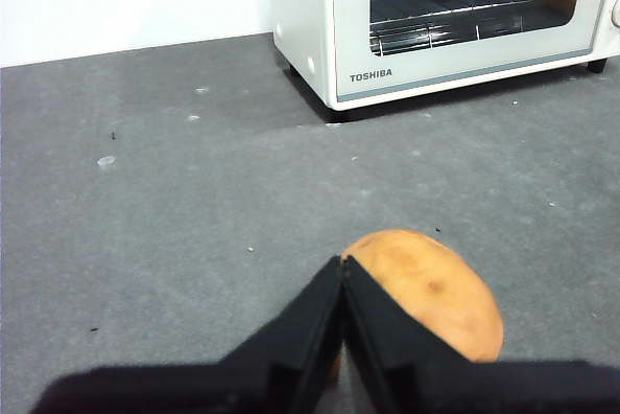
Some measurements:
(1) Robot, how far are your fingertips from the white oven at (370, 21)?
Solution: roughly 0.33 metres
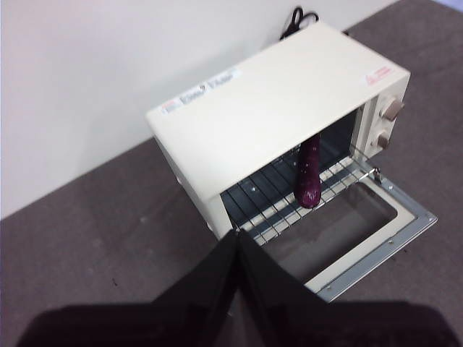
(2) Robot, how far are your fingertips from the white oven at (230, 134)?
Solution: roughly 0.35 metres
